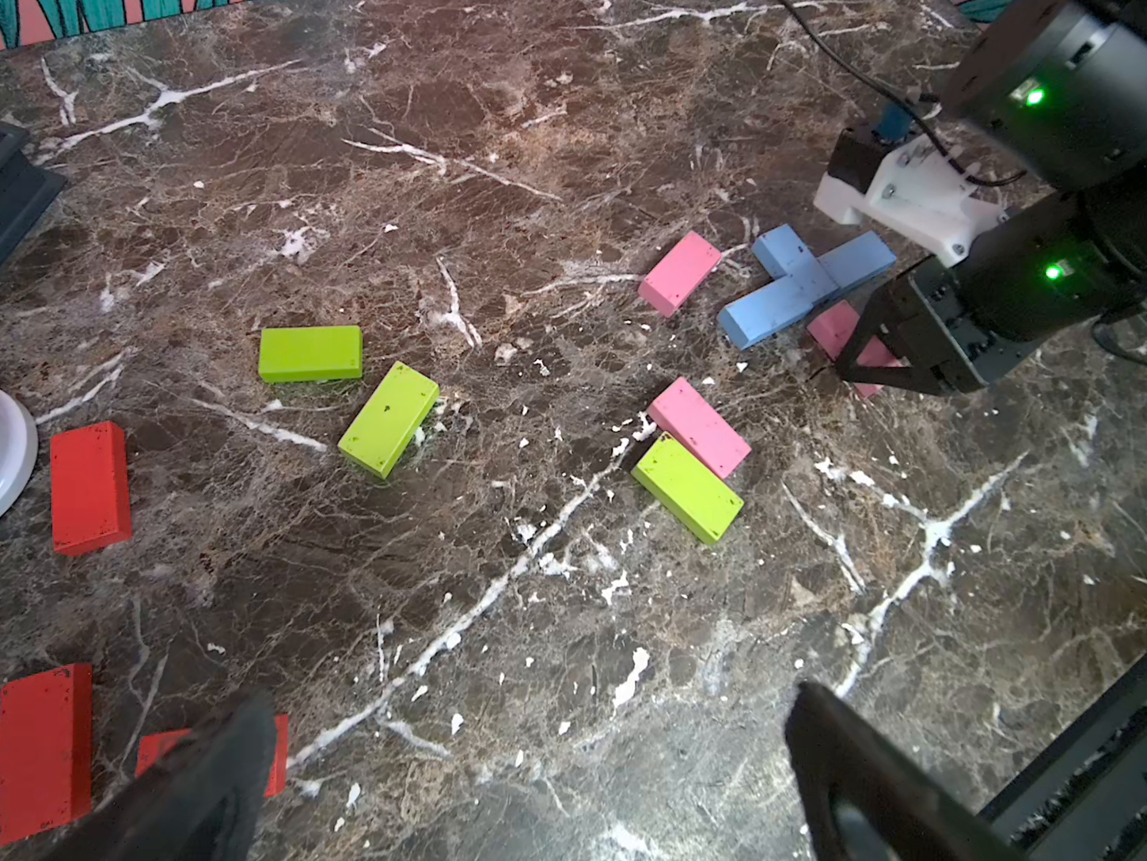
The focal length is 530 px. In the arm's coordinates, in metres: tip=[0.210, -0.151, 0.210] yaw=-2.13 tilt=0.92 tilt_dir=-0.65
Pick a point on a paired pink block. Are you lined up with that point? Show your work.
Paired pink block: at (681, 410)
Going straight down, the gripper lands at: (481, 691)
Offset right in the image ≈ 0.118 m
Offset up in the image ≈ 0.148 m
Image right, in the arm's axes = (cos(yaw), sin(yaw)) = (cos(-2.13), sin(-2.13)) = (-0.531, -0.848)
Image up, in the arm's axes = (-sin(yaw), cos(yaw)) = (0.848, -0.531)
Move = offset right × image right + offset up × image up = 0.118 × (-0.531, -0.848) + 0.148 × (0.848, -0.531) = (0.063, -0.179) m
Goal = tip + move = (0.210, -0.151) + (0.063, -0.179) = (0.273, -0.330) m
Distance to move = √(0.063² + (-0.179)²) = 0.190 m
Lined up (within 0.02 m)? 0.190 ≥ 0.02, so no
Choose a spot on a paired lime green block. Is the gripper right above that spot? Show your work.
Paired lime green block: at (676, 476)
Going straight down, the gripper lands at: (481, 691)
Offset right in the image ≈ 0.110 m
Offset up in the image ≈ 0.108 m
Image right, in the arm's axes = (cos(yaw), sin(yaw)) = (cos(-2.13), sin(-2.13)) = (-0.531, -0.848)
Image up, in the arm's axes = (-sin(yaw), cos(yaw)) = (0.848, -0.531)
Move = offset right × image right + offset up × image up = 0.110 × (-0.531, -0.848) + 0.108 × (0.848, -0.531) = (0.033, -0.151) m
Goal = tip + move = (0.210, -0.151) + (0.033, -0.151) = (0.243, -0.302) m
Distance to move = √(0.033² + (-0.151)²) = 0.155 m
Lined up (within 0.02 m)? 0.155 ≥ 0.02, so no
